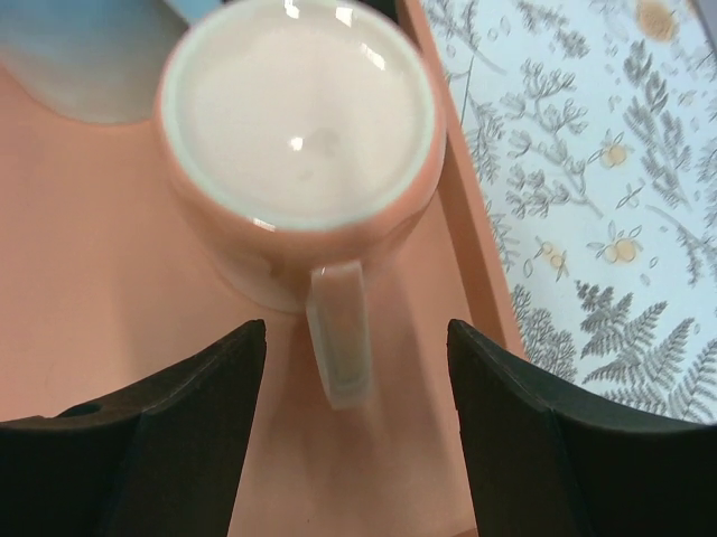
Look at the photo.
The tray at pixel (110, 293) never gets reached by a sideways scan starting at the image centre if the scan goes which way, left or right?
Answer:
right
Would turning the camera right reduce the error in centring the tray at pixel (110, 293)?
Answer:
no
